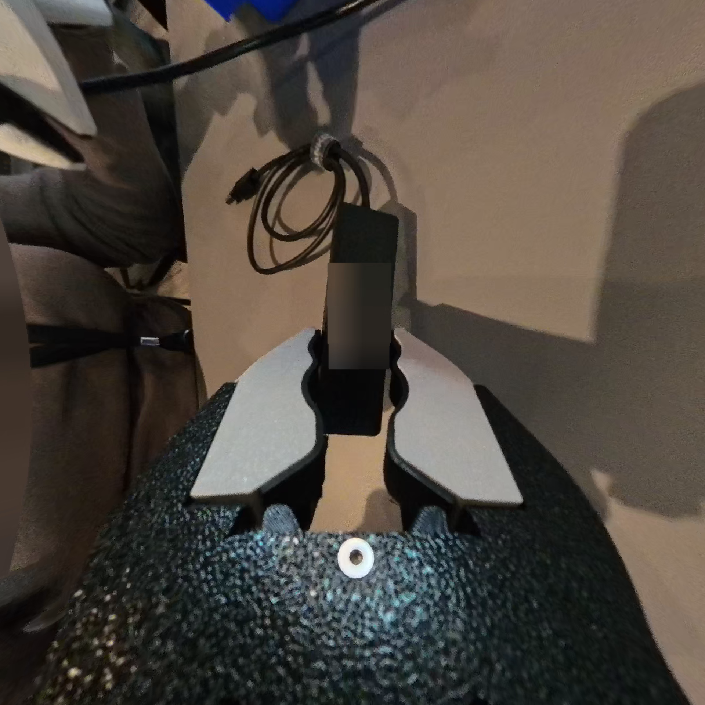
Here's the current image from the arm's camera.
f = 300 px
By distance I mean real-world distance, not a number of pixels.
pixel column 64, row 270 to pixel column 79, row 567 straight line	25 centimetres
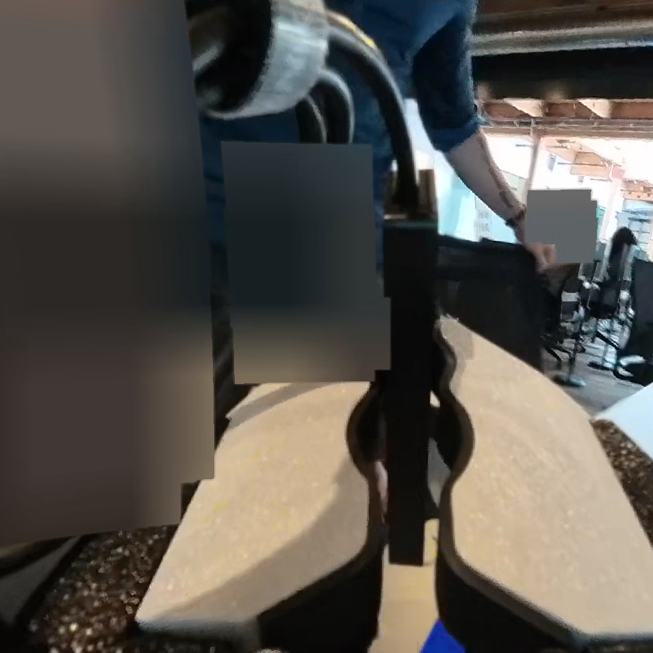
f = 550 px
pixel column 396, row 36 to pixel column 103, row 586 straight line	96 centimetres
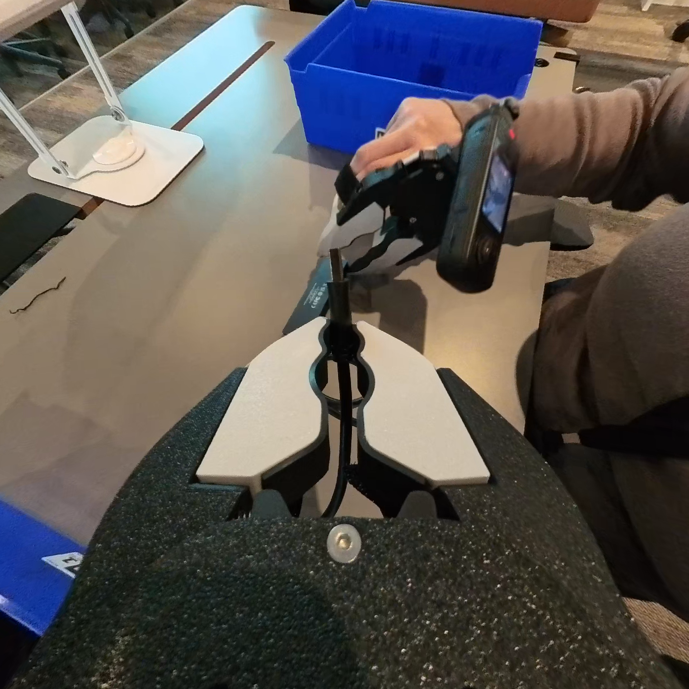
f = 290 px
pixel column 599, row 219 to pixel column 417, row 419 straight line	184 centimetres
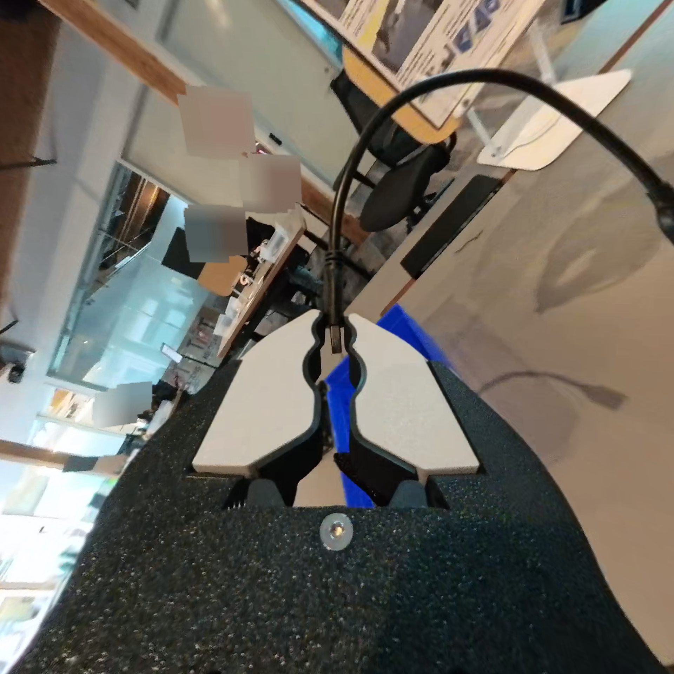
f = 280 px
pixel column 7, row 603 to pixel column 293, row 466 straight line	736 centimetres
